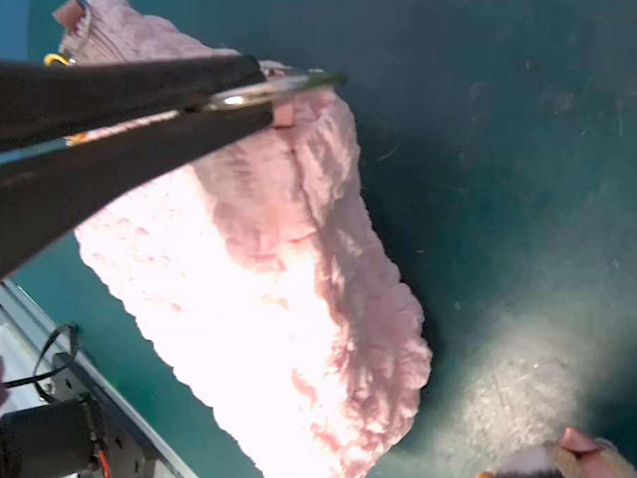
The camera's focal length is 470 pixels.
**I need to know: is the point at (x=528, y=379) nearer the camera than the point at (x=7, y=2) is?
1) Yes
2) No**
1) Yes

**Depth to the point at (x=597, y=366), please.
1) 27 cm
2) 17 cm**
2) 17 cm

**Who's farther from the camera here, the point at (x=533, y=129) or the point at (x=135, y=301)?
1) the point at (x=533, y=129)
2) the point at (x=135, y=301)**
2) the point at (x=135, y=301)

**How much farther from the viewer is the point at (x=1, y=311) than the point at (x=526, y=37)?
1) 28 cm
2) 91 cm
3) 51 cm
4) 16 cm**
3) 51 cm

